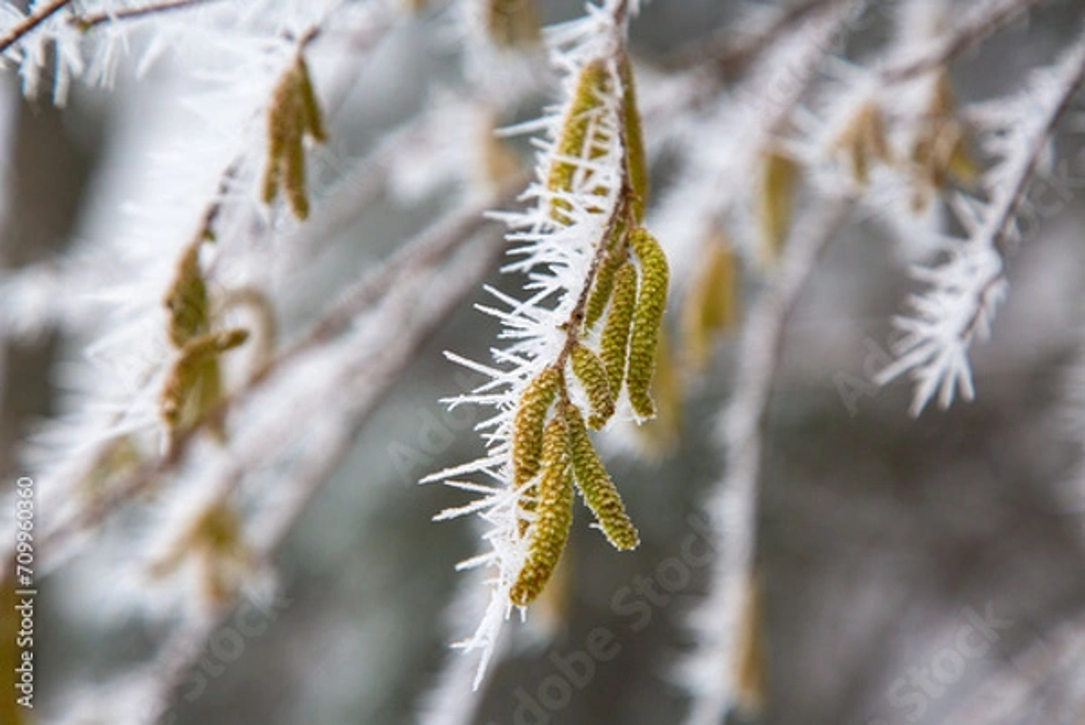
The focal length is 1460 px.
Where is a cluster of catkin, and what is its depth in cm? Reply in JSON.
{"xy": [592, 333], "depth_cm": 18.6}
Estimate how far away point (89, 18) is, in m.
0.206
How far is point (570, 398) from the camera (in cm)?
18.0
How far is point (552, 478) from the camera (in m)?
0.169
